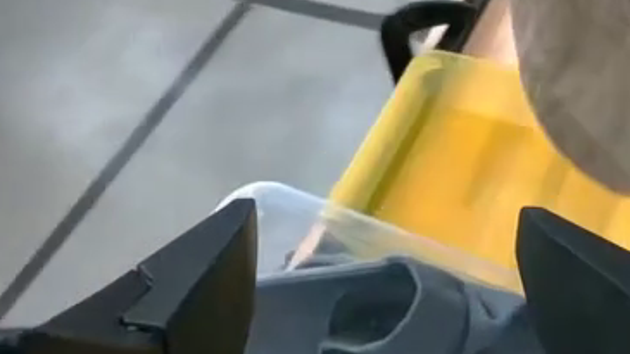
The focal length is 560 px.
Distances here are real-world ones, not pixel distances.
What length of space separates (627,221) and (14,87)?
2.607 m

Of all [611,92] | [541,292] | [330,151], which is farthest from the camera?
[330,151]

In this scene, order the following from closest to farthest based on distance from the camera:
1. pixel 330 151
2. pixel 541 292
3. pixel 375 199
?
pixel 541 292 < pixel 375 199 < pixel 330 151

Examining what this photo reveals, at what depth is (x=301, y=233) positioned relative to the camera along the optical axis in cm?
35.4

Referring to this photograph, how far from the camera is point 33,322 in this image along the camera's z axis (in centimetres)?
175.0

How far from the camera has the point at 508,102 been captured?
19.26 inches

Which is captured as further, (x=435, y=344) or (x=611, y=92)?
(x=435, y=344)

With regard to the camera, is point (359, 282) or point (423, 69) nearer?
point (359, 282)

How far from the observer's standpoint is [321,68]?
1.915 metres

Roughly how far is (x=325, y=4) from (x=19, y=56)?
1478mm

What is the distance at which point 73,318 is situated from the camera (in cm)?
6.6

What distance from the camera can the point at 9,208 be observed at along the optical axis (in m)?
2.073

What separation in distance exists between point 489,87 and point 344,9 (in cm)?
164.7

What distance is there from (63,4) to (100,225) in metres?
1.430

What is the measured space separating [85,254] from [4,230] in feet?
1.321

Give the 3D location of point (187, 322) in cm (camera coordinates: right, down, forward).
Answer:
(-1.6, 1.8, 7.2)

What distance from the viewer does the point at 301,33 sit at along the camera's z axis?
2052mm

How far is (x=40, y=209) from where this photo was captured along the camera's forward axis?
2.012 metres

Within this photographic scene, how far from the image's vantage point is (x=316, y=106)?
1.826 m

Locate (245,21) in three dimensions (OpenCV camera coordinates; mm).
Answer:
(-269, -616, 2201)

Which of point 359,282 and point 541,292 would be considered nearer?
point 541,292

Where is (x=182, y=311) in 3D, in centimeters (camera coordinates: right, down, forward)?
(-1.6, 1.6, 7.0)
